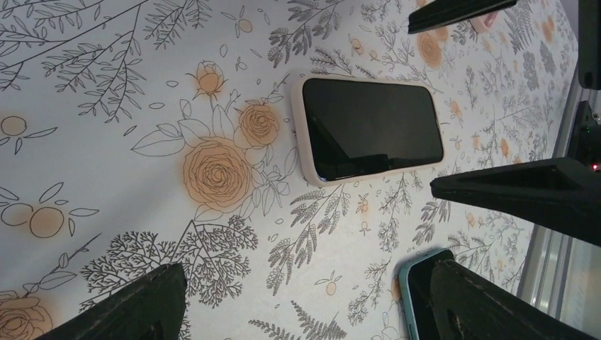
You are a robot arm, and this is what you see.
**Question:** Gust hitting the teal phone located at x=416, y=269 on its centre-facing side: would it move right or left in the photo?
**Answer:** right

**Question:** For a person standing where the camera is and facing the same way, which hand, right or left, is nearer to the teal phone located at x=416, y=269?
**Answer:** right

